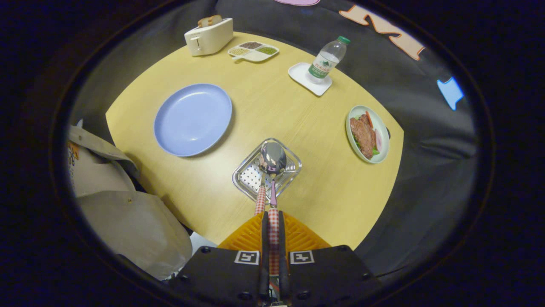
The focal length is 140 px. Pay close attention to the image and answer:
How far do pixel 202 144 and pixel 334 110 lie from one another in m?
0.378

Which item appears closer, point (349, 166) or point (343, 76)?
point (349, 166)

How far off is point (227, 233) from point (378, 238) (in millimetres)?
620

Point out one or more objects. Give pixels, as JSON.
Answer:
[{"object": "wire holder", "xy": [250, 176]}]

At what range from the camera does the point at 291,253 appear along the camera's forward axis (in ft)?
0.215

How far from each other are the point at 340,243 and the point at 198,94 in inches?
24.93

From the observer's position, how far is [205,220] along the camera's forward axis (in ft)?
0.893

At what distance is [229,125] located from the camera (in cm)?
31.4

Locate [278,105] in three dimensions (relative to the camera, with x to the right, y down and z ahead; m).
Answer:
(0.007, -0.163, 0.343)

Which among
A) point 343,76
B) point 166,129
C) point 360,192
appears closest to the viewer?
point 166,129

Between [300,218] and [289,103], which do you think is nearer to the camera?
[300,218]

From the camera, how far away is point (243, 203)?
29.3 cm

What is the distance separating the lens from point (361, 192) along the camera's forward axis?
34.6cm

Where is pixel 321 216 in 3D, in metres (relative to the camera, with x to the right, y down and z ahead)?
(0.116, 0.170, 0.317)

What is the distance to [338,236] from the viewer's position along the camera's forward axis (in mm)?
315

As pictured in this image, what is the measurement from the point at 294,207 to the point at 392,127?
0.542 meters

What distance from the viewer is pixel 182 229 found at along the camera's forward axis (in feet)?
0.789

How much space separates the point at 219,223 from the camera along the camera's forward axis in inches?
10.90
